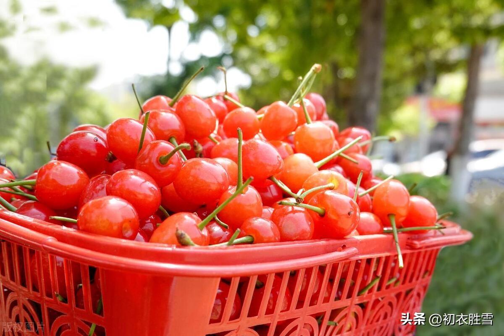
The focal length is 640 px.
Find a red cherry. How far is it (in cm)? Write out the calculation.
Pixel: (108, 218)
Edges: (78, 213), (139, 223)
Size in the image = √((139 − 78)² + (223 − 213)²) = 62 px
Actual size ≈ 2.1 cm
Distance from the camera = focal length × actual size / size in the image = 640 × 2.1 / 62 = 21.7 cm
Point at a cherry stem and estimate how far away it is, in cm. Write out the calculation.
Pixel: (240, 158)
Edges: (239, 187), (240, 128)
Size in the image = √((240 − 239)² + (187 − 128)²) = 59 px
Actual size ≈ 2.2 cm
Distance from the camera = focal length × actual size / size in the image = 640 × 2.2 / 59 = 23.9 cm
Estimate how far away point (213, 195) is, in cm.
24.1
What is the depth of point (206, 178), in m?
0.237
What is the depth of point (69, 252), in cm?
20.0
